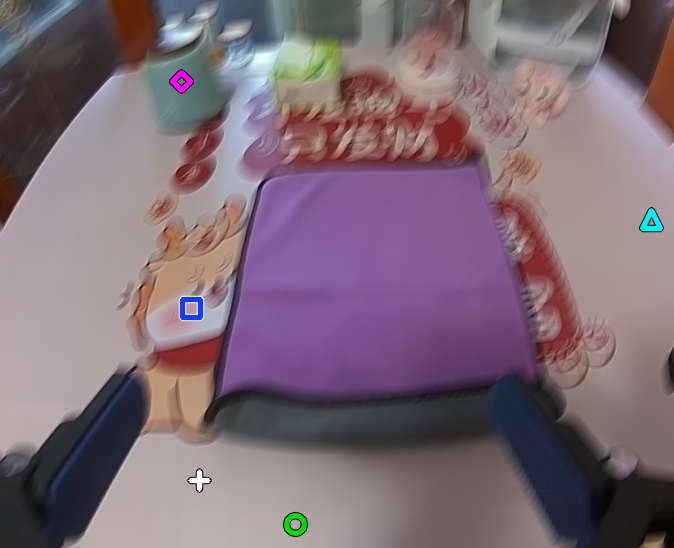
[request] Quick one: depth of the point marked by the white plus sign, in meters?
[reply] about 0.289m
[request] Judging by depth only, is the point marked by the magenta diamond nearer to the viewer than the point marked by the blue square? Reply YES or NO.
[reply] NO
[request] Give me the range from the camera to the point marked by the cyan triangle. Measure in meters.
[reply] about 0.451m
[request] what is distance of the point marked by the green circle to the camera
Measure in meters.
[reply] about 0.270m
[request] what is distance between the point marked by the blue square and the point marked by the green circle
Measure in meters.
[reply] about 0.226m
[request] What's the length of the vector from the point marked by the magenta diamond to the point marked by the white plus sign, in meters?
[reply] about 0.501m
